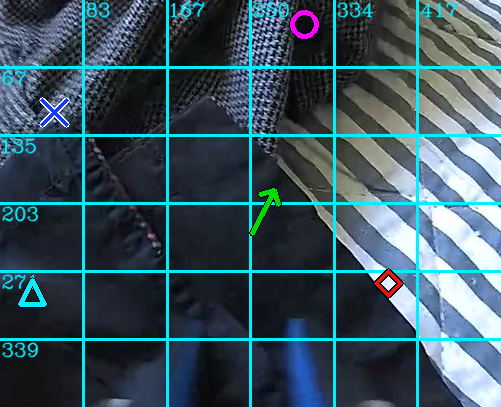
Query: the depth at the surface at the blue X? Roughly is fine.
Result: I'd say 136 millimetres.
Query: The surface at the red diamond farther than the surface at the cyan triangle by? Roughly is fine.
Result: It's 52 millimetres farther away.
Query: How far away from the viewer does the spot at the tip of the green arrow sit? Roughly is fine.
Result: The camera is 130 millimetres from the spot at the tip of the green arrow.
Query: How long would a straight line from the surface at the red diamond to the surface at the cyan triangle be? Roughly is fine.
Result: Somewhere around 123 millimetres.
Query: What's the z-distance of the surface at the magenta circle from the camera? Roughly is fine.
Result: Roughly 166 millimetres.
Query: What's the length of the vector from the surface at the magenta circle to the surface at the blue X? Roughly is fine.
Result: It comes to 102 millimetres.
